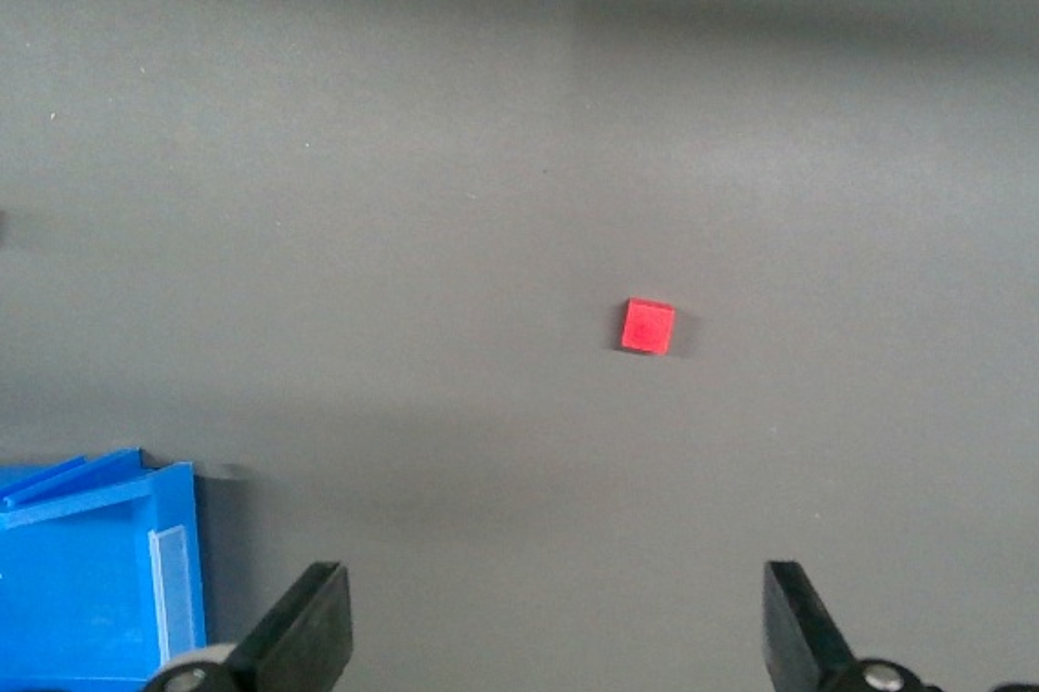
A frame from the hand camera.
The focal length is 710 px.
The red cube @ (647, 335) narrower than 80 mm?
yes
The blue bin @ (99, 535) is fixed in place; which horizontal direction should the red cube @ (647, 335) be shifted to reach it?
left
Which way does the blue bin @ (99, 535) have to go in the picture to reach the red cube @ (647, 335)? Up or down?
up
